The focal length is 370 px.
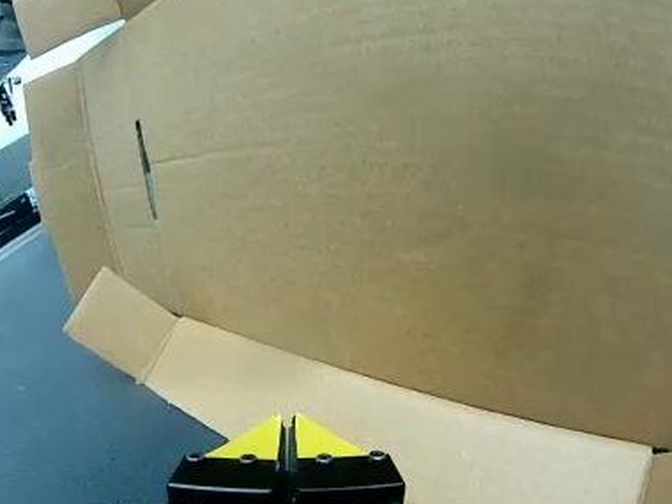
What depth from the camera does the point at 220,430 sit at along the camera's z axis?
0.115 m

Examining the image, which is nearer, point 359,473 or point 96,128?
point 359,473

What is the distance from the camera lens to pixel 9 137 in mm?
1991

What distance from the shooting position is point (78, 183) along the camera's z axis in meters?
0.155

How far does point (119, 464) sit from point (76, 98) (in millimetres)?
168

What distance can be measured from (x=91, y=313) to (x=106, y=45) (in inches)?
4.76

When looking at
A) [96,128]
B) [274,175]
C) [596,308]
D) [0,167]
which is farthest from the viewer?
[0,167]

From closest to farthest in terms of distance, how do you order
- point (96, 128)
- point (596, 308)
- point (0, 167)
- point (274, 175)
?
1. point (596, 308)
2. point (274, 175)
3. point (96, 128)
4. point (0, 167)

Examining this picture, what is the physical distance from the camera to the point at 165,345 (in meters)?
0.159

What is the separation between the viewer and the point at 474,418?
9.8cm

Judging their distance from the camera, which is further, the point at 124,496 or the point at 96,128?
the point at 96,128

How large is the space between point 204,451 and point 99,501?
0.044m

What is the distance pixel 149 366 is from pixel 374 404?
10.4cm

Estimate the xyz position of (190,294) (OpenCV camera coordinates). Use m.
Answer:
(-0.066, 0.019, 0.159)

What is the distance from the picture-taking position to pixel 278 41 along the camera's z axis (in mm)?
88

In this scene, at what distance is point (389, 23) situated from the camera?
2.82 inches

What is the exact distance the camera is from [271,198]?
0.111 m

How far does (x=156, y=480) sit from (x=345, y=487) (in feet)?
0.237

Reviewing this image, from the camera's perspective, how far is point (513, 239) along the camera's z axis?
0.077m

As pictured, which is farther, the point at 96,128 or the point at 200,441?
the point at 96,128

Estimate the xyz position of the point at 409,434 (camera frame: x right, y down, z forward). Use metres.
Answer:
(0.023, 0.054, 0.101)

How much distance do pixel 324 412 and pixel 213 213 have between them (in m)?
0.080

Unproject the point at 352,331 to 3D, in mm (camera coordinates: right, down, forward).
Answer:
(6, 25, 116)
